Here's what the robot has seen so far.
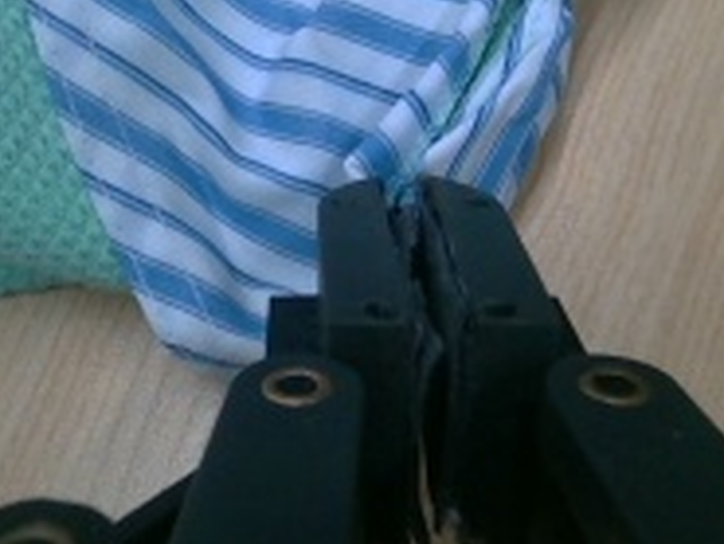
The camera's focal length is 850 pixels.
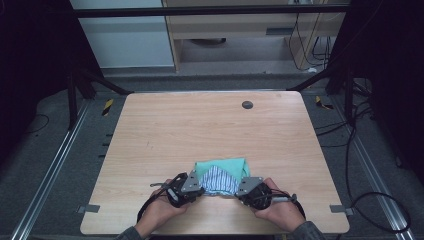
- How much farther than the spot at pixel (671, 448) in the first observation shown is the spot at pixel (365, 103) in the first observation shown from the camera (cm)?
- 3.7 cm
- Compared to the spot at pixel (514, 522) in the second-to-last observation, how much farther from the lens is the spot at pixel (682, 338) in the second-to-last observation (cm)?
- 3.7 cm
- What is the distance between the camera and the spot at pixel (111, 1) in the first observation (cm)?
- 11.1 cm
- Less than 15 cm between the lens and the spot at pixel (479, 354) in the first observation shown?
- yes
